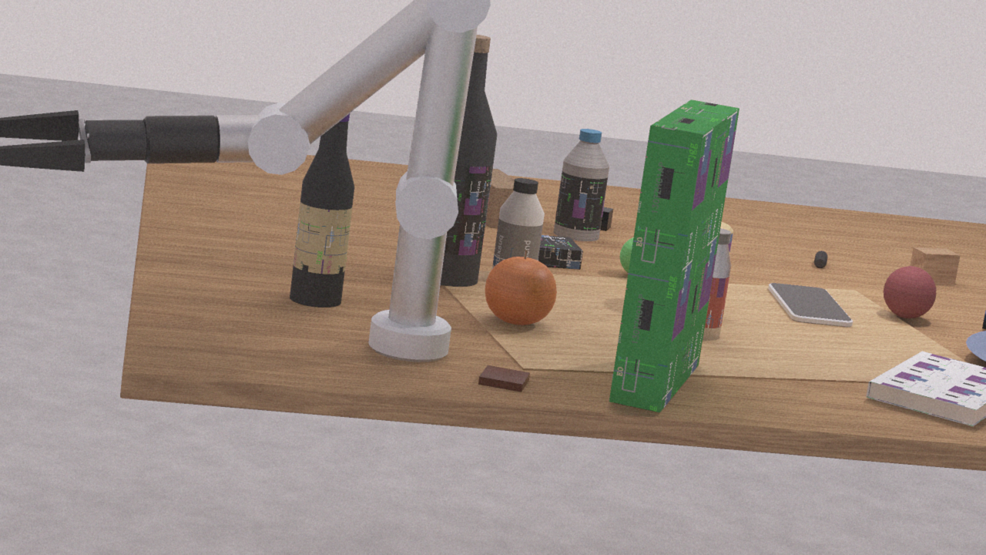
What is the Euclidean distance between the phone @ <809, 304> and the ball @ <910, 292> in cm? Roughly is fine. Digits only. 13
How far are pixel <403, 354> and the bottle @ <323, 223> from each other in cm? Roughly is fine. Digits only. 22
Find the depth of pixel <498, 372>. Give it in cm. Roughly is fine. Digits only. 236
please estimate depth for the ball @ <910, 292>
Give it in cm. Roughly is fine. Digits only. 281
